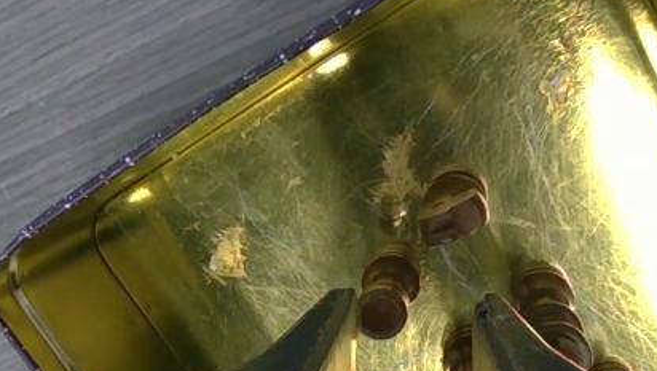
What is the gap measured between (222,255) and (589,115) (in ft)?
0.368

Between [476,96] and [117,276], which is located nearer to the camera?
[476,96]

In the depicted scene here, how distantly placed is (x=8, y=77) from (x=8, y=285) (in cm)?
7.4

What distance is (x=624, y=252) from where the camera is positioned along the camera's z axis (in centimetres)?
18.5

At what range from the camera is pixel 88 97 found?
0.694 feet

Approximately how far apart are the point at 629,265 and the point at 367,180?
0.078m

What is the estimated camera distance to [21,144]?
21.8cm

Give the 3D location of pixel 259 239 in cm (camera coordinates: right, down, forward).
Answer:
(-1.9, 1.6, 20.5)

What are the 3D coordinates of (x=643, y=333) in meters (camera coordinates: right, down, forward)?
(0.092, 0.043, 0.188)

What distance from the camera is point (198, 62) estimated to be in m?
0.203

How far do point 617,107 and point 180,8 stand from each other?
123mm

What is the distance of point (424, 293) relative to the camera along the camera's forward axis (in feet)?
0.652

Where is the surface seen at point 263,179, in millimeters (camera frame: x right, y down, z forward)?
(-18, -2, 201)

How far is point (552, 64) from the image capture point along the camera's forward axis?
0.179m

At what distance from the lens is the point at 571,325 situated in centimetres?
15.5

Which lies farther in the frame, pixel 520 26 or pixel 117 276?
pixel 117 276

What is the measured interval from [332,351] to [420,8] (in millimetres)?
108

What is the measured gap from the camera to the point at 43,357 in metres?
0.168

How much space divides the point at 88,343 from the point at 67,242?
0.027m

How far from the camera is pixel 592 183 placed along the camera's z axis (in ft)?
0.602
